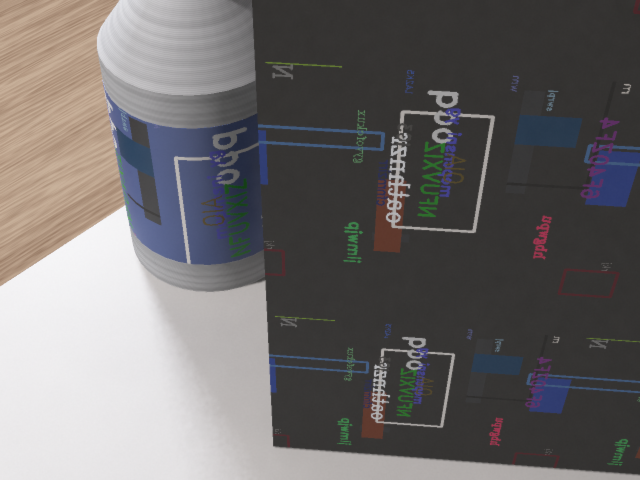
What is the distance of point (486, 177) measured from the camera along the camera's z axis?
238 mm

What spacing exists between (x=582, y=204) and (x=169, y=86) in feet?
0.445

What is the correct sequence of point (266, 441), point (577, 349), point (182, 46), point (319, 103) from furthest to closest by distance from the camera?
1. point (266, 441)
2. point (182, 46)
3. point (577, 349)
4. point (319, 103)

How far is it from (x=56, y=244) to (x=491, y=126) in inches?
51.75

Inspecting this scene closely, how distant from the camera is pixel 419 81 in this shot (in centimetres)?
22.0

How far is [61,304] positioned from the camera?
37.2cm

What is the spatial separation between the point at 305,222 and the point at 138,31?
99mm

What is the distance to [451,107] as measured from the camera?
0.736ft

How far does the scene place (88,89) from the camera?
68.09 inches

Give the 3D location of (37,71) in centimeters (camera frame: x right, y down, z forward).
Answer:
(-49.6, -29.6, 176.4)

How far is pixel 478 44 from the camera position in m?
0.212

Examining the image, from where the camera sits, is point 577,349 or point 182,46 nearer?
point 577,349

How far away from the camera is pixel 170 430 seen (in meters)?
0.334

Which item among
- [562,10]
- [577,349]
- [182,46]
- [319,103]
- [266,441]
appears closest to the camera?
[562,10]

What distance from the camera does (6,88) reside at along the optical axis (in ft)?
5.675

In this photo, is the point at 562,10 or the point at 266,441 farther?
the point at 266,441

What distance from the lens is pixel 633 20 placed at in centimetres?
20.5

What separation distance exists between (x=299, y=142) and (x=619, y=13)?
0.076 meters

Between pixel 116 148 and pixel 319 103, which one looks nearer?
pixel 319 103

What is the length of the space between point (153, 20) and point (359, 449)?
5.95 inches

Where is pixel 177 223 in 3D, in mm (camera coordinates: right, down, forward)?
(-50, -6, 353)

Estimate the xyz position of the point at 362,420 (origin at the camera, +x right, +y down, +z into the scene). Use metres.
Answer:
(0.013, 0.056, 0.314)

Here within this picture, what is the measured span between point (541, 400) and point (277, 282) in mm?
90
